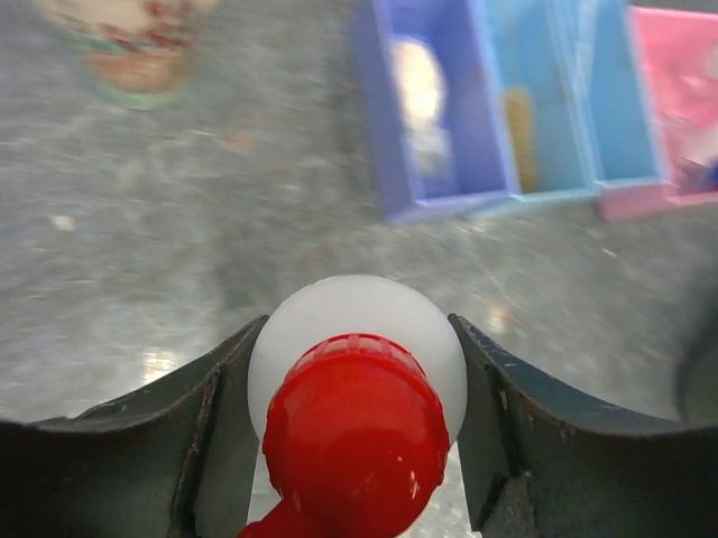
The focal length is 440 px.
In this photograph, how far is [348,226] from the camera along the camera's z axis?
0.341m

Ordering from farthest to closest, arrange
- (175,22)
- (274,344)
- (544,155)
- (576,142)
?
(544,155), (576,142), (175,22), (274,344)

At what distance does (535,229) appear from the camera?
398mm

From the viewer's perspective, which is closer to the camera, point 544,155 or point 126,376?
point 126,376

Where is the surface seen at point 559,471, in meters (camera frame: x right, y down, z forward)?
(0.027, 0.028, 0.061)

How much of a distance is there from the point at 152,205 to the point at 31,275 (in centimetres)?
8.3

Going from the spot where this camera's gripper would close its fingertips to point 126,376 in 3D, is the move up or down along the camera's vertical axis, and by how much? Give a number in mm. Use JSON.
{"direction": "down", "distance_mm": 50}

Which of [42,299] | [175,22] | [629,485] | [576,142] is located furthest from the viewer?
[576,142]

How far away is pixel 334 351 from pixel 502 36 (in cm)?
39.9

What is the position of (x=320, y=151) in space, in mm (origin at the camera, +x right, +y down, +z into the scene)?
(-35, -92, 341)

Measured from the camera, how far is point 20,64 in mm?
282

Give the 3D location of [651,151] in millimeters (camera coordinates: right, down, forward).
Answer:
(235, -98, 358)

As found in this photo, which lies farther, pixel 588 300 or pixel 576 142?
pixel 588 300

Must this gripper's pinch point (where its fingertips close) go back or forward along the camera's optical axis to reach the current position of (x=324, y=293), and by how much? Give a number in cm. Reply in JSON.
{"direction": "back", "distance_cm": 3.8}

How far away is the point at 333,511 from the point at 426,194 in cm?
30.6

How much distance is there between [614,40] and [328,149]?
266mm

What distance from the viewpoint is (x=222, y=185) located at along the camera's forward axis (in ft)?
1.032

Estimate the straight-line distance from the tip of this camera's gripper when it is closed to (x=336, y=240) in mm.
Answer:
193

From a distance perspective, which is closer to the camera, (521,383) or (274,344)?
(521,383)

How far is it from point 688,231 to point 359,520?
528 millimetres

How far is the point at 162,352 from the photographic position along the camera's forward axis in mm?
290

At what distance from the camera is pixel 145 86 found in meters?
0.269

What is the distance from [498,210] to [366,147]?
0.117 meters

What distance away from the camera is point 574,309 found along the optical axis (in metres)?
0.402

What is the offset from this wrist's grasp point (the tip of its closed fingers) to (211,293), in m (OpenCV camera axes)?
(-0.105, -0.003, 0.155)

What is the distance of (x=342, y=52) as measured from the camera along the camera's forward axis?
356mm

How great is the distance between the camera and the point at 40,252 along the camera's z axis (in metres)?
0.274
